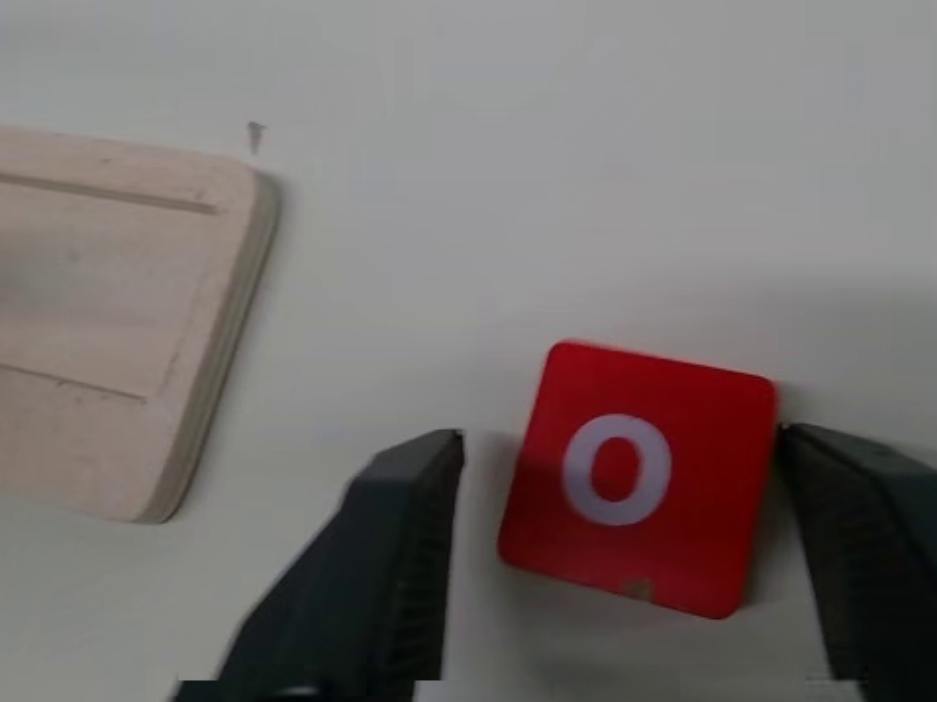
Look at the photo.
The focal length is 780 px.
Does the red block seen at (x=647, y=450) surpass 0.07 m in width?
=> no
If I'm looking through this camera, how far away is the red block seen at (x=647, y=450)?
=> 10.3 cm.
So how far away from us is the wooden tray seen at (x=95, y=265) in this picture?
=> The wooden tray seen at (x=95, y=265) sits about 13.4 cm away.
